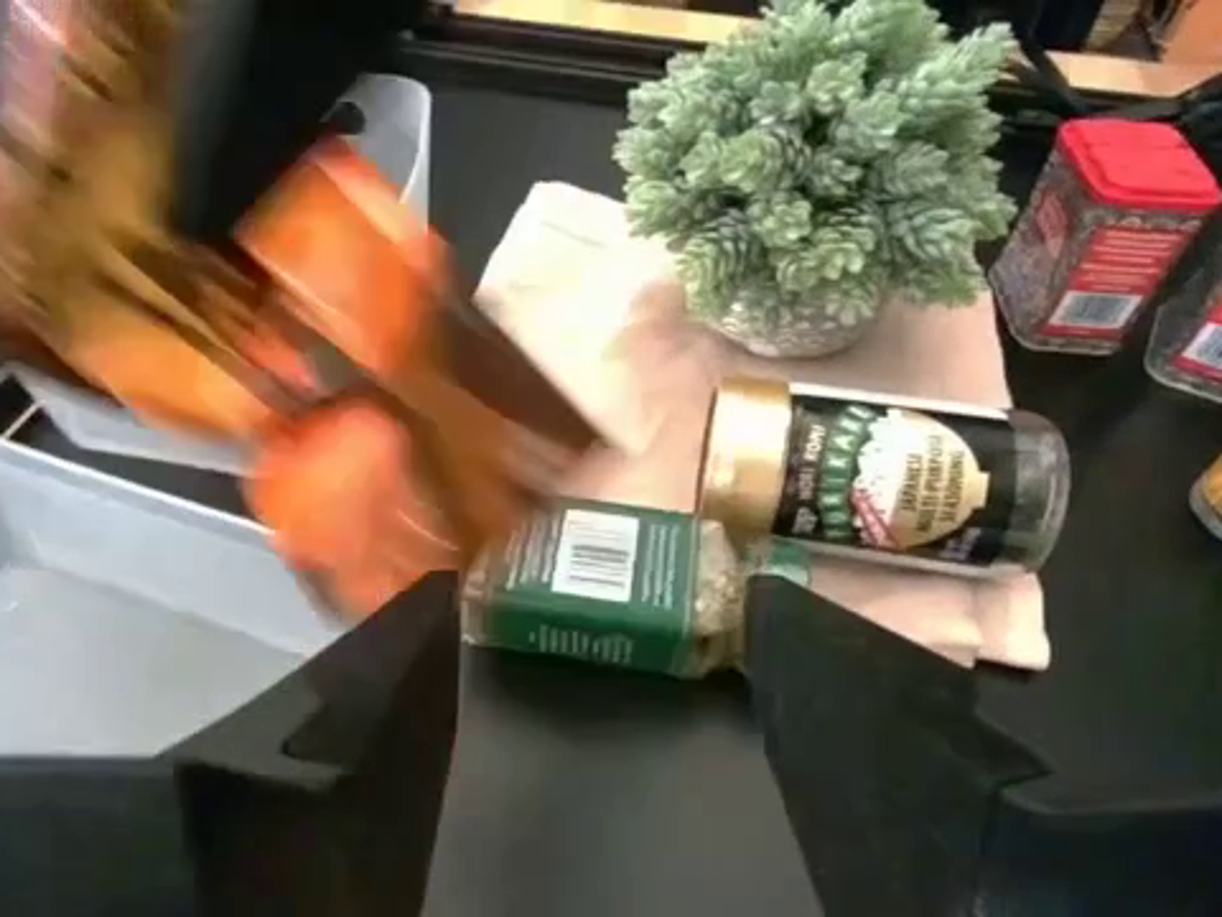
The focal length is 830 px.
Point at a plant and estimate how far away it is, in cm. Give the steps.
Location: (808, 138)
Opposite edges: (622, 163), (996, 163)
Apparent span = 996 - 622 = 374 px
True span ≈ 14.0 cm
Depth = focal length × true span / apparent span = 830 × 14.0 / 374 = 31.1 cm
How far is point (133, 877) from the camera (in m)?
0.037
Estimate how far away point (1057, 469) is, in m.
0.262
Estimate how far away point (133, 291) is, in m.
0.115
